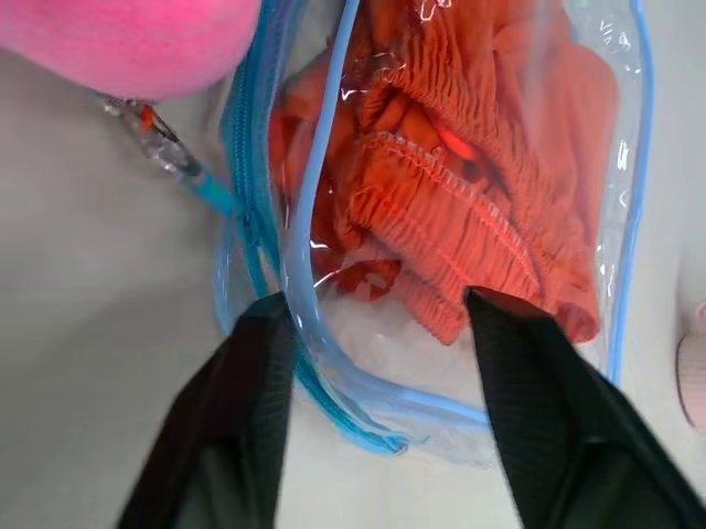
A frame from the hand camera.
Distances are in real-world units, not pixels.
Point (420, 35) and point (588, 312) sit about 12.4cm from each other.
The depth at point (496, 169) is 13.6cm.
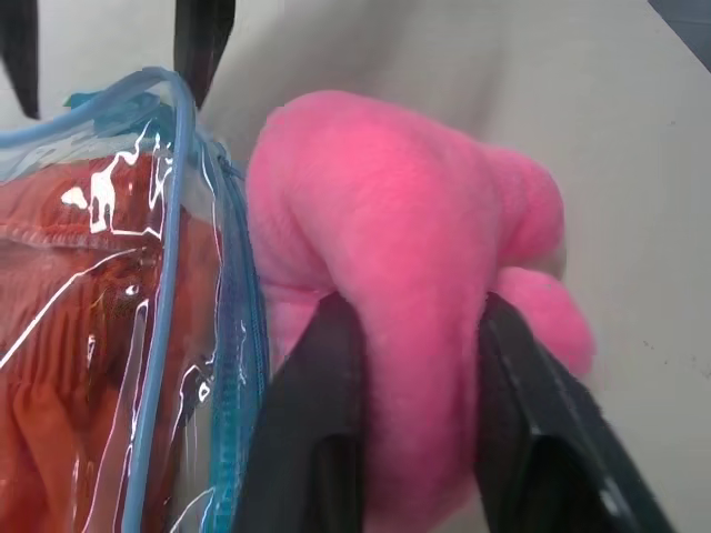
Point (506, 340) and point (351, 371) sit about 2.4cm from each other.
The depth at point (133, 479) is 8.5cm.
